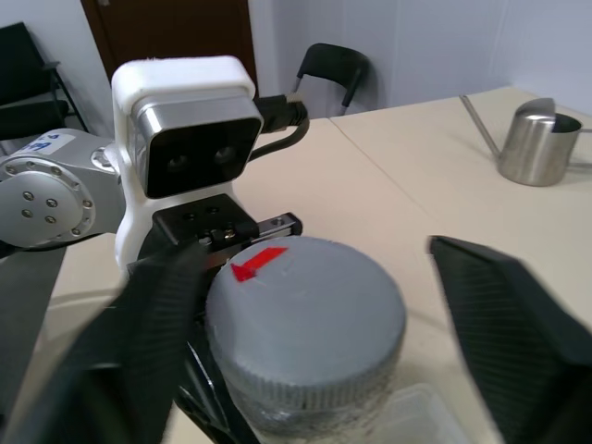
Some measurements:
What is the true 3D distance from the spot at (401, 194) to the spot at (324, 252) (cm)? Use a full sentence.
Between the spot at (401, 194) and the spot at (324, 252), the distance is 39.1 centimetres.

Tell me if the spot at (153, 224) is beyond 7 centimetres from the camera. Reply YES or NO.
YES

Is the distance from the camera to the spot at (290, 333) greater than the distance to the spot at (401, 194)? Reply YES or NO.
NO

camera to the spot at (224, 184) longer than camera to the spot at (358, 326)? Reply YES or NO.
YES

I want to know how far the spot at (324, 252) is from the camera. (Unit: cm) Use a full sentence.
The camera sees the spot at (324, 252) at a depth of 9.9 centimetres.

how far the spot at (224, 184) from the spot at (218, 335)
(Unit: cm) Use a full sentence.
The actual distance between the spot at (224, 184) and the spot at (218, 335) is close to 9.2 centimetres.

